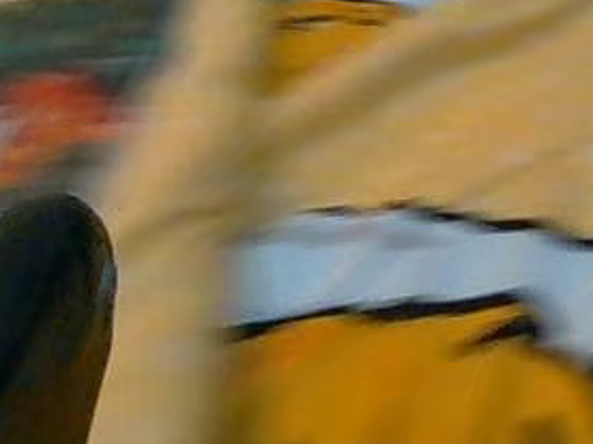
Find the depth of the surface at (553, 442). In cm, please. 22.7 cm
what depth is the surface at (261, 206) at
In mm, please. 312 mm
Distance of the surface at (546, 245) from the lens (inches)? 11.0 in
